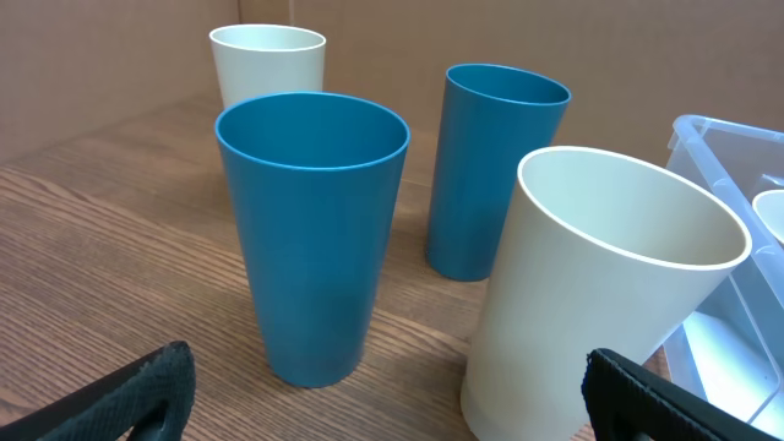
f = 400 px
Input: Would the light blue cup located at (x=314, y=145) remain out ahead of the end effector after it moves 200 millimetres forward?
[A] Yes
[B] No
Output: [B] No
Input: If the gripper were to line up with the light blue cup located at (x=314, y=145), would it shift left or right?
[A] right
[B] left
Output: [B] left
